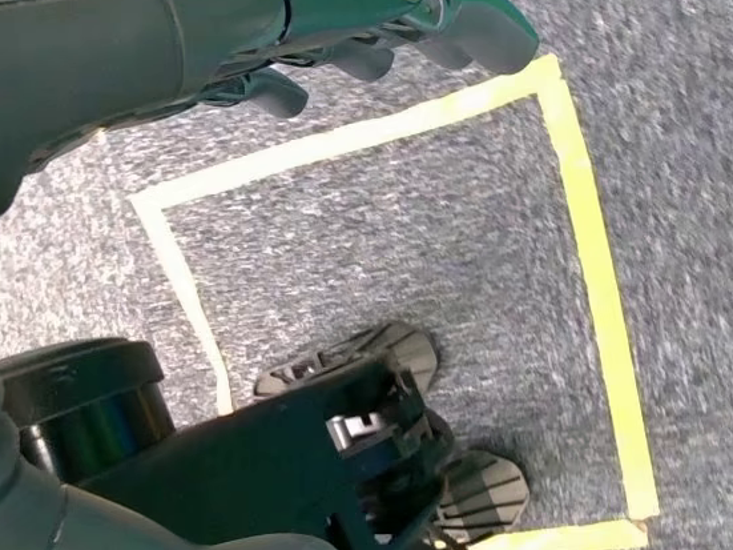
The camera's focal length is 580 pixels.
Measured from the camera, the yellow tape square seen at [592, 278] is 505 mm away.
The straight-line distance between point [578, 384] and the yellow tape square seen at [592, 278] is 93 mm.
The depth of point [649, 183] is 489 mm.
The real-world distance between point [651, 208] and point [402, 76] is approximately 244 mm.
